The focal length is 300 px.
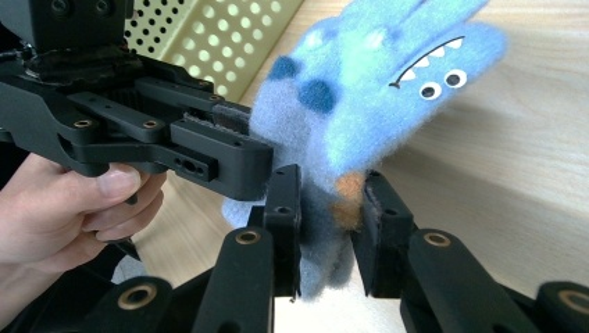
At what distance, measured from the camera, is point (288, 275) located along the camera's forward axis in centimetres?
7.2

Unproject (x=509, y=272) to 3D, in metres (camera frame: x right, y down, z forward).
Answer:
(0.089, 0.044, 0.124)

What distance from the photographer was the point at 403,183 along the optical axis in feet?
0.543

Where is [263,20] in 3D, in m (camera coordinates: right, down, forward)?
(-0.028, -0.131, 0.270)

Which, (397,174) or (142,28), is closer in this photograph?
(397,174)

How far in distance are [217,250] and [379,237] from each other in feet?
0.650

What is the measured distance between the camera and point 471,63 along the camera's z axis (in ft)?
0.243

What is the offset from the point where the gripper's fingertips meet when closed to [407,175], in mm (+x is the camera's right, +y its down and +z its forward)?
(54, -1, 53)

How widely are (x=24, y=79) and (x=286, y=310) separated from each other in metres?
0.176

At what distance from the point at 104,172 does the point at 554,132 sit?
19.4 cm

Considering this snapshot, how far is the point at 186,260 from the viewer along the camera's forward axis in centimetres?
26.7

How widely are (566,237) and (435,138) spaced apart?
70mm

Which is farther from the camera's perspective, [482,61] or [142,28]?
[142,28]

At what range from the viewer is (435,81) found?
0.256ft

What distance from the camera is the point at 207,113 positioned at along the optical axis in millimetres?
153

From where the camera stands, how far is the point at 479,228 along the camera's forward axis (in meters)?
0.136

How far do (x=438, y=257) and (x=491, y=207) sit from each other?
0.318 ft

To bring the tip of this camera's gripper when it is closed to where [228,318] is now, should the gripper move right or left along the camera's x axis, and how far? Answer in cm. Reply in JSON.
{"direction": "left", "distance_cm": 1.9}

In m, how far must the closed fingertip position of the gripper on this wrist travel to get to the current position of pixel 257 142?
0.028

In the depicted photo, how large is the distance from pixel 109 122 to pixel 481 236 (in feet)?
0.540

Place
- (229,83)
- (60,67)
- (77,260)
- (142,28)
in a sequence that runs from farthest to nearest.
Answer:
(142,28), (229,83), (77,260), (60,67)

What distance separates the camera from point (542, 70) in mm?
141

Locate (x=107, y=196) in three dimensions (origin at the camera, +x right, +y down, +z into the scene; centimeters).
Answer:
(-8.5, 1.4, 13.8)

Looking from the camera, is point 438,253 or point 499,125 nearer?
point 438,253

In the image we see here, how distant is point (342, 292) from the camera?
0.545 ft

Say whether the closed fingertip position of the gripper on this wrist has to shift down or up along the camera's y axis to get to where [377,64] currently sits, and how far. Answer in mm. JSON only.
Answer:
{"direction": "up", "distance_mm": 37}

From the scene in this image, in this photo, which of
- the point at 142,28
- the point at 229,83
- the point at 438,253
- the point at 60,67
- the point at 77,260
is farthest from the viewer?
the point at 142,28
